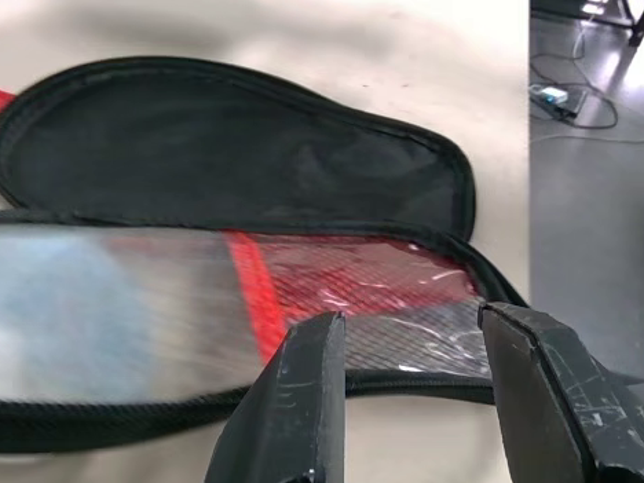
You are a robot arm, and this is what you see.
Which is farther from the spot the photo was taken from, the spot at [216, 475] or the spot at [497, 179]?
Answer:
spot at [497, 179]
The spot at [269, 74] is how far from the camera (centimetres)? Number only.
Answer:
36.6
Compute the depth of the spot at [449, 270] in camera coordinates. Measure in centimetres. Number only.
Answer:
24.4
